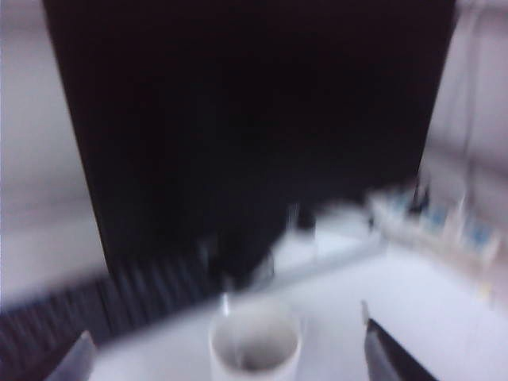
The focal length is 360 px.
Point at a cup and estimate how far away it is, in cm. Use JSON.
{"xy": [255, 341], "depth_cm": 38.3}
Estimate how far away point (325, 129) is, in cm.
51.3
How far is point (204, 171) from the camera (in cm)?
45.5
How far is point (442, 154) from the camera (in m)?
0.821
